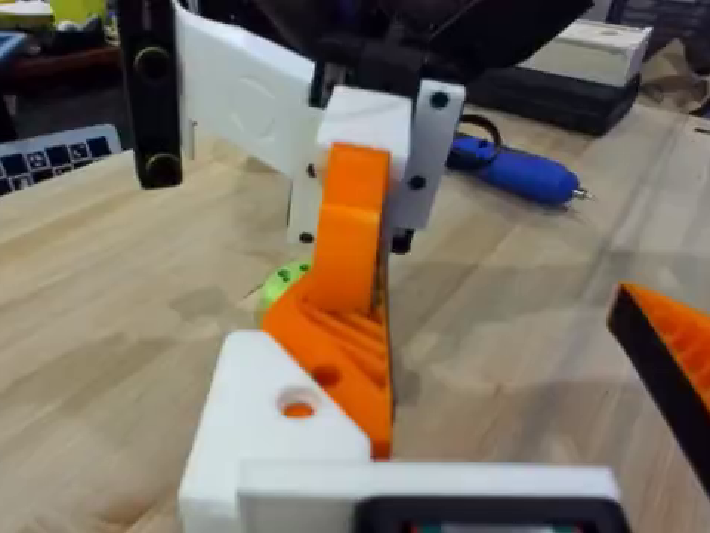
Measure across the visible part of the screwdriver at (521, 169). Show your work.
Physical span ≈ 4.4 cm
Endpoints: (515, 192), (526, 153)
Span in the image = √((526 - 515)² + (192 - 153)²) = 41 px
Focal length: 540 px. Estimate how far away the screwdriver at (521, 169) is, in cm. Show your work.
Distance = focal length × physical span / span in the image = 540 × 4.4 / 41 = 58.0 cm
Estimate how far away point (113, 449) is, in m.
0.327
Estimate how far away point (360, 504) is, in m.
0.102
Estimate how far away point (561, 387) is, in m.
0.382
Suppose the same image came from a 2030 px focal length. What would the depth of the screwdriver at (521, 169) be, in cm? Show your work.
Distance = focal length × physical span / span in the image = 2030 × 4.4 / 41 = 217.9 cm
